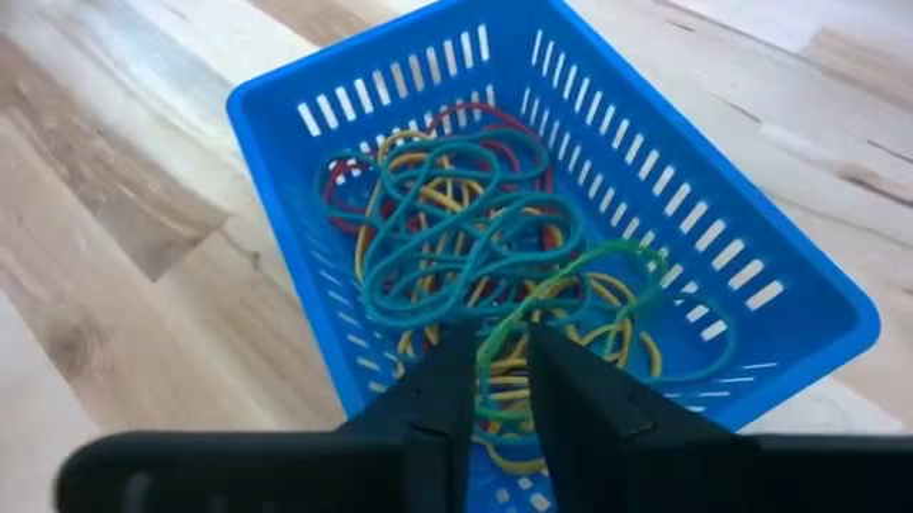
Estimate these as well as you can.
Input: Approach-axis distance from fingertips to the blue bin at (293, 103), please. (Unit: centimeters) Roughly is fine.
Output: approximately 7 centimeters
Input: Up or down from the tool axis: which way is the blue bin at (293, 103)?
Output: up
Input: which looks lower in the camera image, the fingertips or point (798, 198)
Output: the fingertips
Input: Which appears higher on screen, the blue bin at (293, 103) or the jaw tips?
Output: the blue bin at (293, 103)
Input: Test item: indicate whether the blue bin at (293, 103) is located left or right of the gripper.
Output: left
